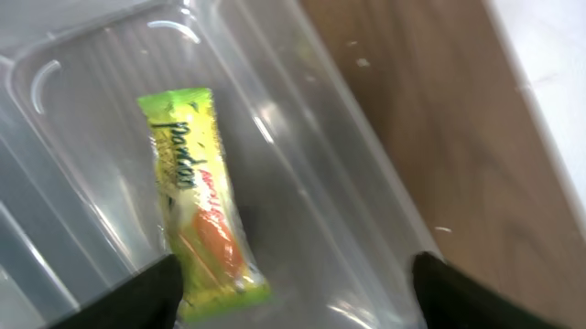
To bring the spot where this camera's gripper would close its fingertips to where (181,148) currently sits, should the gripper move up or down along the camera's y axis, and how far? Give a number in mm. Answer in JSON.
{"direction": "up", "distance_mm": 44}

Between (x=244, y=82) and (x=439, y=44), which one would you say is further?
(x=439, y=44)

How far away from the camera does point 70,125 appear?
17.3 cm

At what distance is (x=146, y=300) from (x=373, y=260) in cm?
19.7

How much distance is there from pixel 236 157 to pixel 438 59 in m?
0.210

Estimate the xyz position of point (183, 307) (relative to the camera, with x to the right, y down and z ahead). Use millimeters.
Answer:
(-63, 80, 165)

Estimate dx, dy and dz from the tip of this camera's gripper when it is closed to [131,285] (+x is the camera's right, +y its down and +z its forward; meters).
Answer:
(-0.042, -0.002, -0.019)

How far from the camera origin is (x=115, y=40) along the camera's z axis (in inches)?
7.21

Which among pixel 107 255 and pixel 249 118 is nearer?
pixel 107 255

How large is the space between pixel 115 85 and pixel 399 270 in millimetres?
250

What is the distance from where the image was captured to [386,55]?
25.6 centimetres

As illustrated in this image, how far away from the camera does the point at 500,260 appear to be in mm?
288

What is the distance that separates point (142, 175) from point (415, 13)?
266 mm

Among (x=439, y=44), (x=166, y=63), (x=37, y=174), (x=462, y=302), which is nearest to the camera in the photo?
(x=462, y=302)

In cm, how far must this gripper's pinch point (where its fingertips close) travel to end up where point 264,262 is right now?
11.9

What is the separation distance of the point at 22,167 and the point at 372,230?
23.2 centimetres

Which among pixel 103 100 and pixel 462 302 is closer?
pixel 462 302

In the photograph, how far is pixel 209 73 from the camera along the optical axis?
7.97 inches

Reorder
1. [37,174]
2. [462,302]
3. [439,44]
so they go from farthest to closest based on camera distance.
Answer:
[439,44]
[37,174]
[462,302]

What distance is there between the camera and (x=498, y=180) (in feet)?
0.964

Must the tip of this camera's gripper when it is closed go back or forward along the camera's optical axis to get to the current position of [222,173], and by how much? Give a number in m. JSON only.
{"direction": "forward", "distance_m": 0.081}

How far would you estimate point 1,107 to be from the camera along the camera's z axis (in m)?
0.162

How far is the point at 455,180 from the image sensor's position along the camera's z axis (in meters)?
0.275

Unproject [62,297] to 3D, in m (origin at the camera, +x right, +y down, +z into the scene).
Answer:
(-0.131, 0.075, 0.165)

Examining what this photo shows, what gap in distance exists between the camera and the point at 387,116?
25.3 cm

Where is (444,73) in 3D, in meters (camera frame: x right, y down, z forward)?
(0.140, -0.087, 0.278)

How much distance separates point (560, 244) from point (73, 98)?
1.515ft
